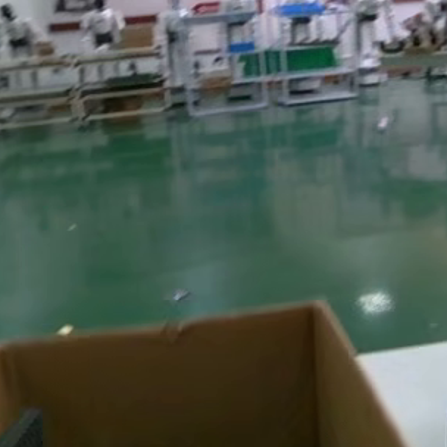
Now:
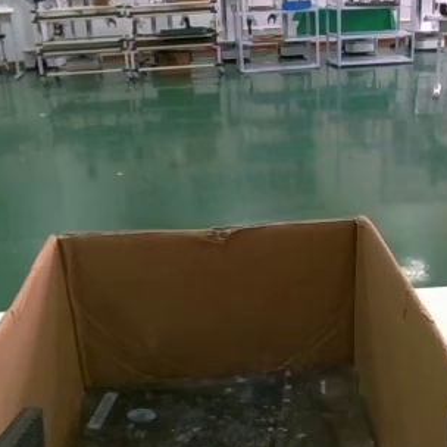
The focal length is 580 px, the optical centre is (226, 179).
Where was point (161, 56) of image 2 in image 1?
[109, 103]
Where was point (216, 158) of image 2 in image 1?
[171, 204]
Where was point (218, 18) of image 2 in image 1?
[164, 63]
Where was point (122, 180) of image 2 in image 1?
[75, 233]
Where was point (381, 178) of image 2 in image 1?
[335, 215]
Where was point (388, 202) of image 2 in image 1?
[344, 238]
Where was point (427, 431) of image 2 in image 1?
out of view
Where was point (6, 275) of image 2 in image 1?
out of view
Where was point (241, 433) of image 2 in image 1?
out of view
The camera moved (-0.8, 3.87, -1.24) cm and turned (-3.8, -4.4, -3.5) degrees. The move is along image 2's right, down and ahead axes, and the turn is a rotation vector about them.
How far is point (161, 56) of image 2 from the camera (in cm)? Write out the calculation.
In image 1: (109, 103)
Lens distortion: small
With the camera's turn undone = (109, 103) rotated by (3.8, 4.4, 3.5) degrees = (160, 59)
Shift in y = 59 - 56 = 3 px, too small to triangulate
Estimated depth ≈ 626.0 cm
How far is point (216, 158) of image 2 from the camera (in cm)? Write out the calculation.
In image 1: (171, 204)
Lens distortion: small
With the camera's turn undone = (171, 204) rotated by (3.8, 4.4, 3.5) degrees = (215, 163)
Shift in y = 163 - 158 = 5 px, too small to triangulate
Estimated depth ≈ 373.9 cm
